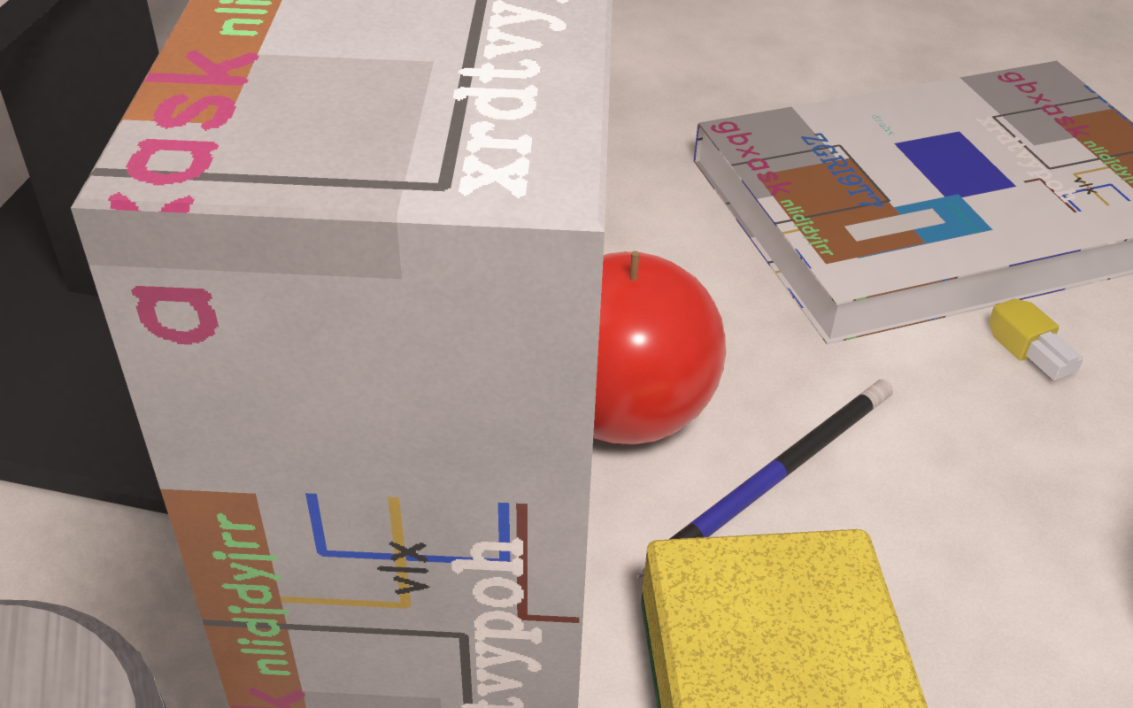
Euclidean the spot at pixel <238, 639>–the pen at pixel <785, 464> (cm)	24
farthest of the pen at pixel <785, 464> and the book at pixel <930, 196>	book
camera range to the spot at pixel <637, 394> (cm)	38
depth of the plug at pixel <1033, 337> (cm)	44
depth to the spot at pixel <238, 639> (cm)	20
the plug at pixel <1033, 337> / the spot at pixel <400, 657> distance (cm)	32
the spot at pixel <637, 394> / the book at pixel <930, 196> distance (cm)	18
